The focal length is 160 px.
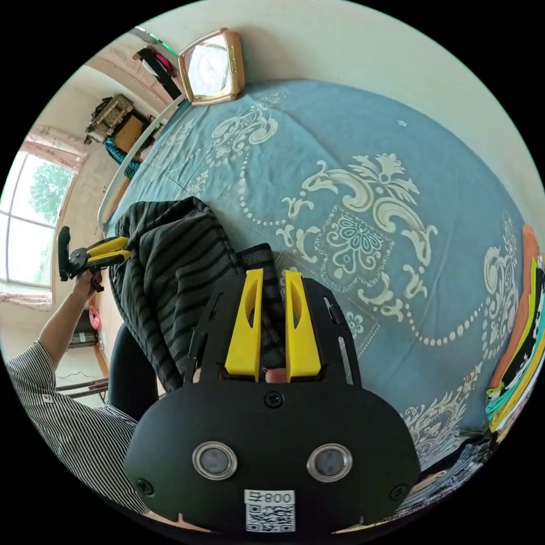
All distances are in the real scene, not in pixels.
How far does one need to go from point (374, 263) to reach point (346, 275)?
1.74 inches

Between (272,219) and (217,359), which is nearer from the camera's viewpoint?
(217,359)

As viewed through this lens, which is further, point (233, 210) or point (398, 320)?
point (233, 210)

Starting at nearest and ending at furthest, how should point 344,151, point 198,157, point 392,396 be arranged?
point 392,396 → point 344,151 → point 198,157

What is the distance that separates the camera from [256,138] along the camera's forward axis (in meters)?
0.279

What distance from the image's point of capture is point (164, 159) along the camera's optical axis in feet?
1.325

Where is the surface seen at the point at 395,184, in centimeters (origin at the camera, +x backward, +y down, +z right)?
(-18.5, -15.1, 20.2)

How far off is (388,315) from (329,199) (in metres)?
0.188

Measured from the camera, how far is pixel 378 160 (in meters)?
0.194

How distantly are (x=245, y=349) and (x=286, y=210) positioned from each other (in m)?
0.221

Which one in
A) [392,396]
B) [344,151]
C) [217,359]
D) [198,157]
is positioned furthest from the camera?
[198,157]

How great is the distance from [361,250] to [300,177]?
6.15 inches

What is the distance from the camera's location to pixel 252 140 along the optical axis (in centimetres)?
28.2

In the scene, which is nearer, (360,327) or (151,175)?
(360,327)

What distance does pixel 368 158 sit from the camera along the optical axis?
7.90 inches

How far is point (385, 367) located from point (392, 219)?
211 millimetres

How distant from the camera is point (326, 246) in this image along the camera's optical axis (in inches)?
8.38

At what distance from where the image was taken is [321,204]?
0.221 metres

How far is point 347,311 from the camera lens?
0.635ft

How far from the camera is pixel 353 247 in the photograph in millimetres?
202

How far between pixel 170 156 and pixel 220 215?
41.7 cm

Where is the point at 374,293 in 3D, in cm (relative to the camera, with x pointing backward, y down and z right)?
(-18.7, 2.0, 13.7)

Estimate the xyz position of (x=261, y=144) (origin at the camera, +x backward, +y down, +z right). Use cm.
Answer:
(-27.1, -28.6, -2.0)
